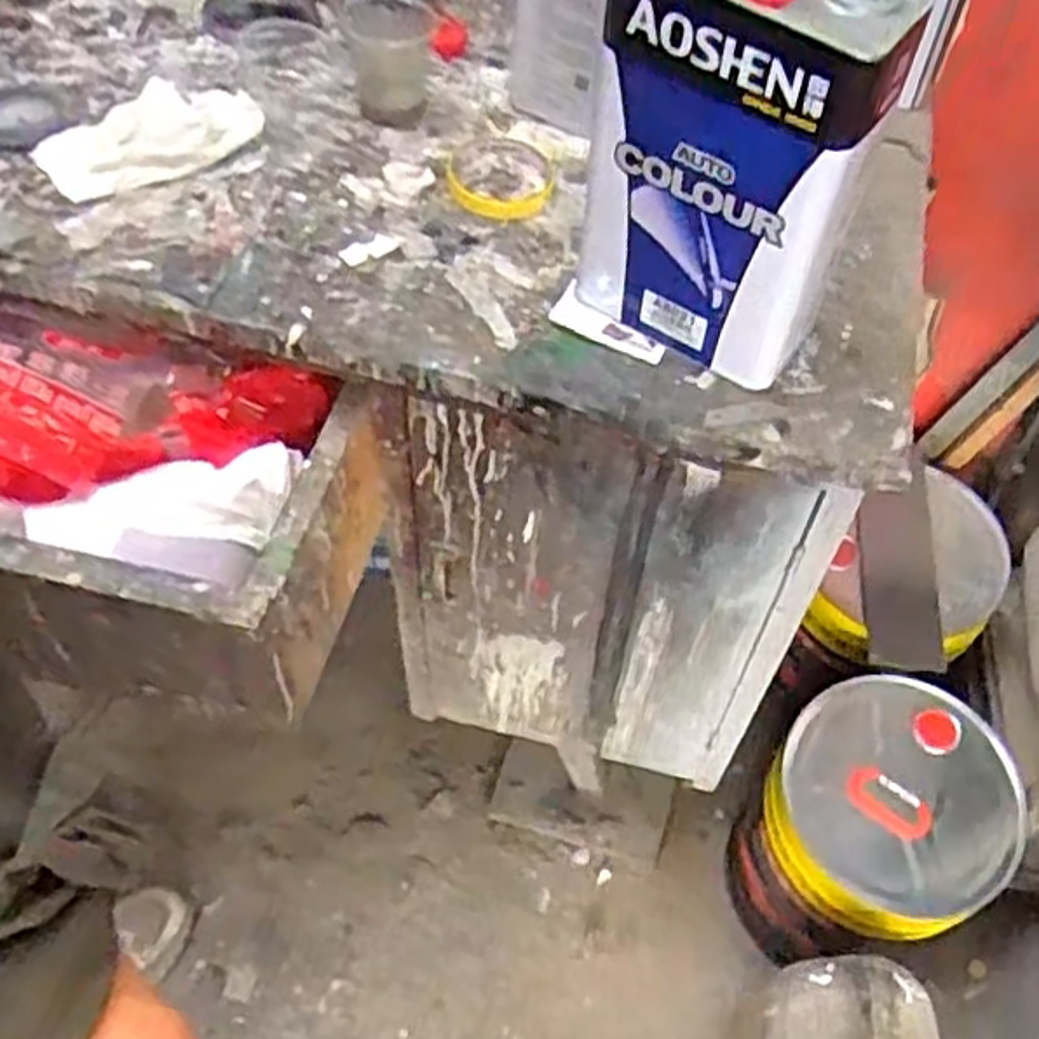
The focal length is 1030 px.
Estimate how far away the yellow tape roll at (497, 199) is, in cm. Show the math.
Endpoints: (444, 176), (555, 176)
Actual size ≈ 8.9 cm
Size in pixels = 555 − 444 = 111 px
Distance = focal length × actual size ÷ size in pixels = 1030 × 8.9 ÷ 111 = 82.6 cm
